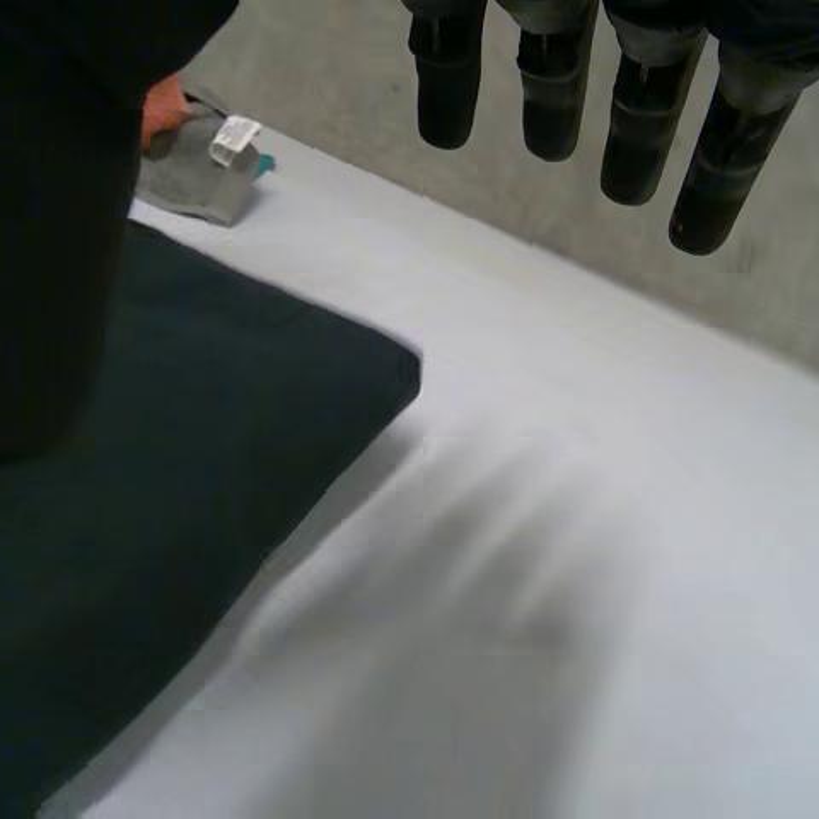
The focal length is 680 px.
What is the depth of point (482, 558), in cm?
25.3
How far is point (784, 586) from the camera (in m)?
0.294
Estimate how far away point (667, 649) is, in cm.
23.9
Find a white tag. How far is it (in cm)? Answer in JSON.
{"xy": [239, 132], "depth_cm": 49.3}
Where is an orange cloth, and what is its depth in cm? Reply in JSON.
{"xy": [168, 110], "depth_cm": 50.2}
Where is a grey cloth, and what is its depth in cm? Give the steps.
Pixel: (181, 180)
Edge pixels: (153, 138), (254, 176)
Size in pixels = sqrt((254 - 153)^2 + (176 - 138)^2) = 108 px
True size: about 7.8 cm
Distance = focal length * true size / size in pixels = 680 * 7.8 / 108 = 49.1 cm
